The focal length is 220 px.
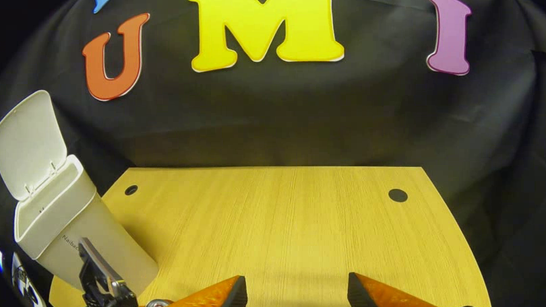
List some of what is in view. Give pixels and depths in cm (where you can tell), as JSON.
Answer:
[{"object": "can", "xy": [158, 303]}, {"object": "wooden table", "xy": [284, 223], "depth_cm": 45.2}, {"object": "bin", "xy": [74, 236]}]

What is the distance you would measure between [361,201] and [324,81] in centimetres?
34.8

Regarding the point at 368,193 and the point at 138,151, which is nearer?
the point at 368,193

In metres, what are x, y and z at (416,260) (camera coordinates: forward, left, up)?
(0.309, -0.283, -0.235)

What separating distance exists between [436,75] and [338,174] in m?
0.431

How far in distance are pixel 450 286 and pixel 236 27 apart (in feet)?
2.542

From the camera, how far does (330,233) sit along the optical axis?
0.412 metres

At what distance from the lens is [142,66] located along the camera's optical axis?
48.2 centimetres

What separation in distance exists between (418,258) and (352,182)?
0.299 meters

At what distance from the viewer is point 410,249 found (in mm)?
339

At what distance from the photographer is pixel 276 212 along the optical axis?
48.8 centimetres

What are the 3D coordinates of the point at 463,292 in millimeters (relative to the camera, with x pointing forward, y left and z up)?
(203, -359, -288)

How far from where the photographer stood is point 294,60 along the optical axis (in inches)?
18.17

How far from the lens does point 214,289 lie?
0.113 m

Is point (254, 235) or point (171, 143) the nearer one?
point (254, 235)

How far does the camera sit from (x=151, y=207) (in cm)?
53.0

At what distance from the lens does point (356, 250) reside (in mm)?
363

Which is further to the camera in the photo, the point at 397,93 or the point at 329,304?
the point at 397,93
